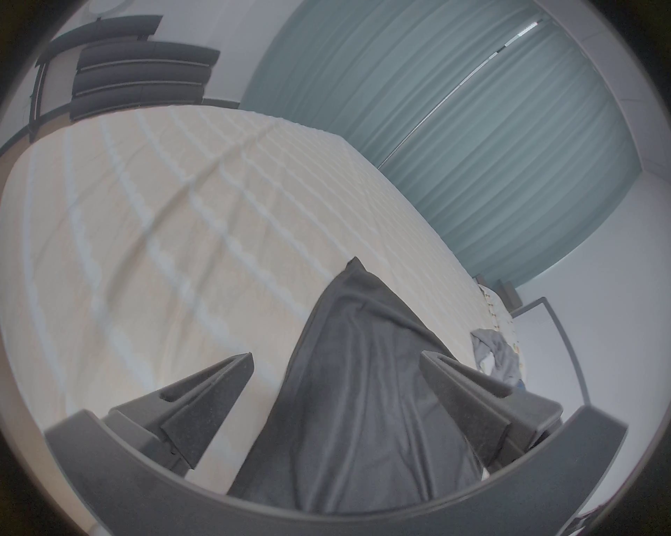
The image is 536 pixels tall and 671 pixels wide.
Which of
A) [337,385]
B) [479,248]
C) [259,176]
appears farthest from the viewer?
[479,248]

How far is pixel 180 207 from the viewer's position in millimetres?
168

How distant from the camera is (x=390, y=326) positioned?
27.3cm

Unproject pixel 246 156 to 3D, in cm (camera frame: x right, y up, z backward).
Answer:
(-17.2, 21.8, -29.9)

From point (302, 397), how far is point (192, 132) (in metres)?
0.458

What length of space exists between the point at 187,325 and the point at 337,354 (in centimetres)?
15.5

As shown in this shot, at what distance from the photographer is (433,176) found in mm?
1187

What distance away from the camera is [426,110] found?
0.955 metres

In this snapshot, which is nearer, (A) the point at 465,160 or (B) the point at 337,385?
(B) the point at 337,385

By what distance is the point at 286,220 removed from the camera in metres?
0.271

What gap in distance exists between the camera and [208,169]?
0.727 feet

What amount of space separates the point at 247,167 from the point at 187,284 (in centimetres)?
24.4

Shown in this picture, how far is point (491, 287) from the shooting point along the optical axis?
145.3cm

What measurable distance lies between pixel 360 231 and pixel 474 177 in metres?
1.331

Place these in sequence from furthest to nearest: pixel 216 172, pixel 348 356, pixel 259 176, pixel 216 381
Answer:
pixel 259 176, pixel 216 172, pixel 348 356, pixel 216 381

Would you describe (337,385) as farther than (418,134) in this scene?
No

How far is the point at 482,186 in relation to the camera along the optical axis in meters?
1.061

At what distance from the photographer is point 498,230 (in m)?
1.155

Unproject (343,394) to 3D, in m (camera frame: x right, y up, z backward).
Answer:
(0.009, -0.136, -0.170)

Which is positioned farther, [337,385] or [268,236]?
[268,236]

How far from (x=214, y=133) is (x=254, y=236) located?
28.1 centimetres

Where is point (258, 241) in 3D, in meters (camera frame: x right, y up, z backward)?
(-0.096, 0.033, -0.217)

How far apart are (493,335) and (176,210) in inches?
34.46
